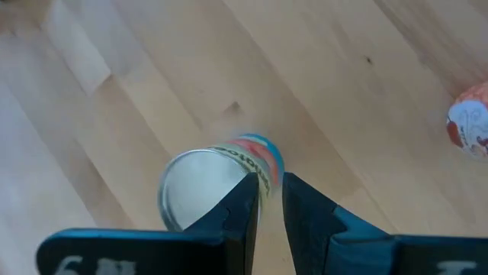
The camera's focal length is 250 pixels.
Q: What advance is still needed to bring the fingertips level with the tomato can at pixel column 210, row 182? I need it in mm. Number only.
A: 32
Q: Where's the tomato can at pixel column 210, row 182 relative to the claw, left or right?
A: left
